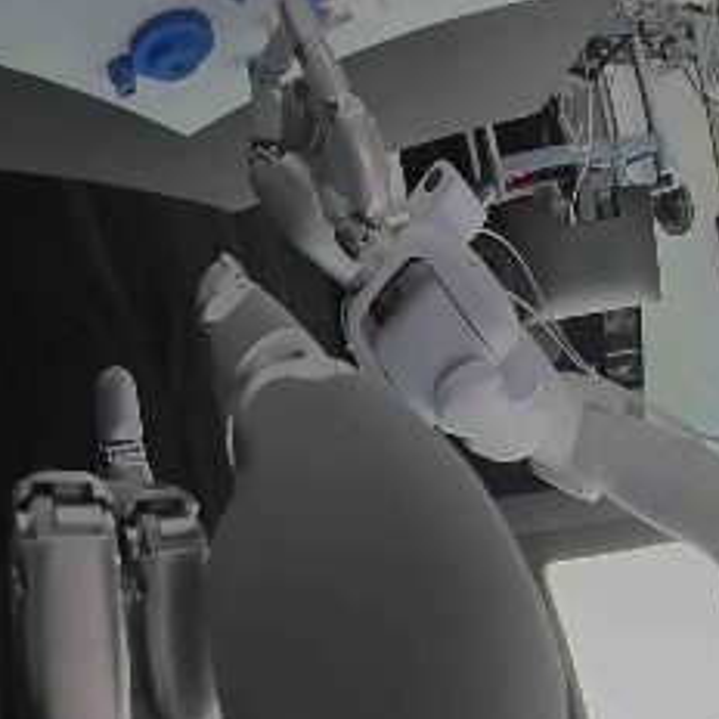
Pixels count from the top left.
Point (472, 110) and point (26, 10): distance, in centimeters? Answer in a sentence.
The real-world distance between point (472, 110) and point (26, 10) is approximately 62.5 cm.
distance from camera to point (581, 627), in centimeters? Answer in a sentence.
Looking through the camera, point (581, 627) is about 193.4 cm away.
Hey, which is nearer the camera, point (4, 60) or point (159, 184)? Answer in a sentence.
Of the two, point (4, 60) and point (159, 184), the one nearest the camera is point (4, 60).
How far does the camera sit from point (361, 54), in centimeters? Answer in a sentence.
From where the picture was taken, point (361, 54) is about 39.9 cm away.
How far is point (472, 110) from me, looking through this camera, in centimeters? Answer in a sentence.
The picture puts point (472, 110) at a depth of 64.6 cm.
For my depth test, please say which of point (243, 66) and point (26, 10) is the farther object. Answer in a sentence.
Between point (243, 66) and point (26, 10), the more distant from the lens is point (243, 66).
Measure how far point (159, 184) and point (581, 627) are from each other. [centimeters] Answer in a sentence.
Taking depth into account, point (159, 184) and point (581, 627) are 240.9 cm apart.
